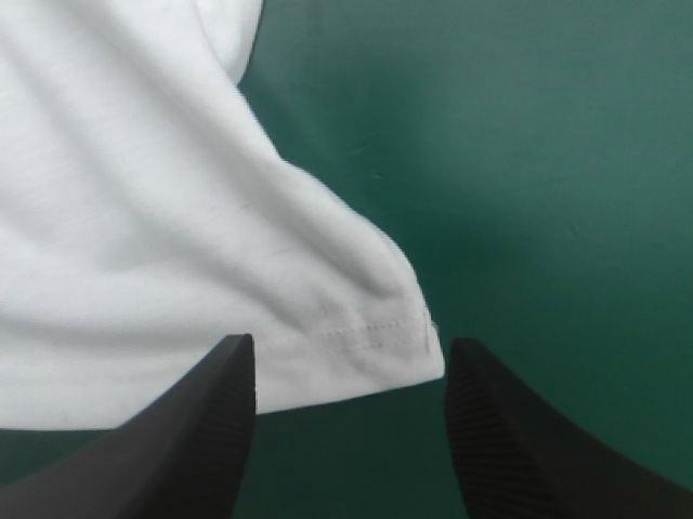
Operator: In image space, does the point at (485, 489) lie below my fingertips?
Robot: yes
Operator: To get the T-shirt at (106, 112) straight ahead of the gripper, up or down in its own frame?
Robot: up
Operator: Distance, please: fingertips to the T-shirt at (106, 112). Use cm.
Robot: 9.7
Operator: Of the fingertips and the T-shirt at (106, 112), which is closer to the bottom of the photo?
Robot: the fingertips
